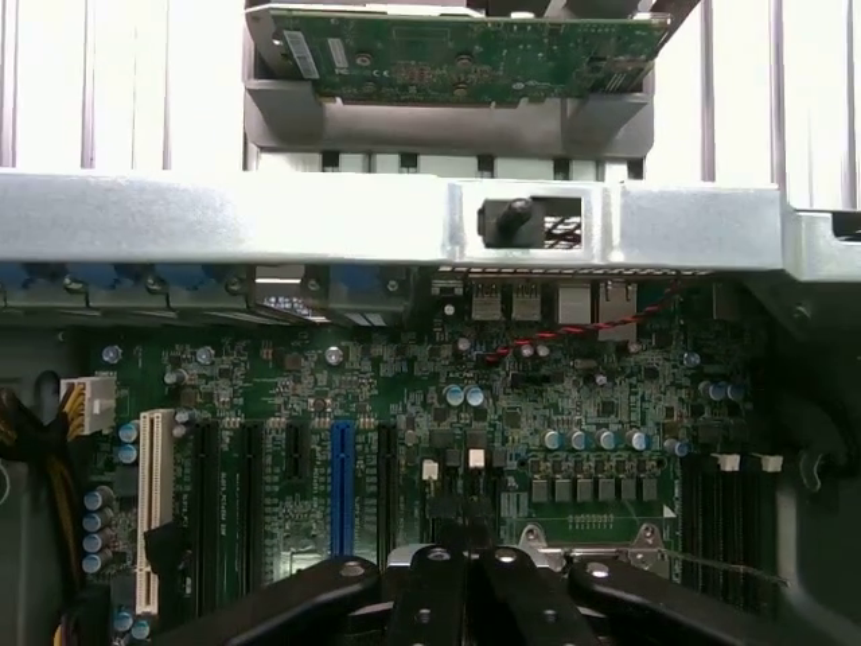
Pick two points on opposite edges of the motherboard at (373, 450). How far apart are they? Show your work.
Physical span ≈ 30.9 cm
Edges: (90, 474), (747, 419)
Span in the image = √((747 - 90)² + (474 - 419)²) = 659 px
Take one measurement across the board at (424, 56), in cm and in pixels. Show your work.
Physical span ≈ 15.0 cm
Edges: (279, 53), (652, 62)
Span in the image = √((652 - 279)² + (62 - 53)²) = 373 px
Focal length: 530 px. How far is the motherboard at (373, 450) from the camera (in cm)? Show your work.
Distance from the camera = focal length · physical span / span in the image = 530 · 30.9 / 659 = 24.9 cm
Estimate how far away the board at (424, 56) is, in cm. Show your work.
Distance from the camera = focal length · physical span / span in the image = 530 · 15.0 / 373 = 21.3 cm
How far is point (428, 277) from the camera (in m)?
0.222
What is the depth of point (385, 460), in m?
0.239
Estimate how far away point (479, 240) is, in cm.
10.0
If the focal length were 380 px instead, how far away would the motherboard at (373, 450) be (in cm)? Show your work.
Distance from the camera = focal length · physical span / span in the image = 380 · 30.9 / 659 = 17.8 cm
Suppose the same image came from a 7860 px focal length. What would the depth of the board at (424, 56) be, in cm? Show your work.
Distance from the camera = focal length · physical span / span in the image = 7860 · 15.0 / 373 = 316.1 cm
